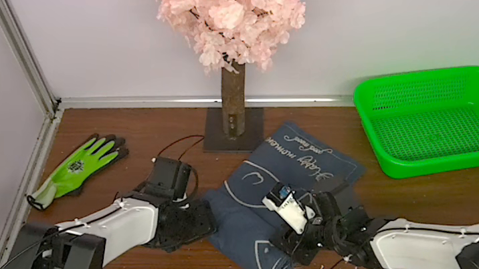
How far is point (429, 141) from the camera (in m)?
1.139
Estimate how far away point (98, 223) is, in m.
0.585
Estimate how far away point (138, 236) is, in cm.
67.2
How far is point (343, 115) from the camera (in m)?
1.218
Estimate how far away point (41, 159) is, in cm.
116.2
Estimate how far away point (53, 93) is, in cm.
126.7
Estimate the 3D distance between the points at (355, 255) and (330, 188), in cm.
10.8
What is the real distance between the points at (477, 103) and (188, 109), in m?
0.716
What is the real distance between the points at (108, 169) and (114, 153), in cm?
4.0
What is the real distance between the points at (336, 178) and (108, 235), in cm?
38.1
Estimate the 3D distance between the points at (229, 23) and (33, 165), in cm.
69.6
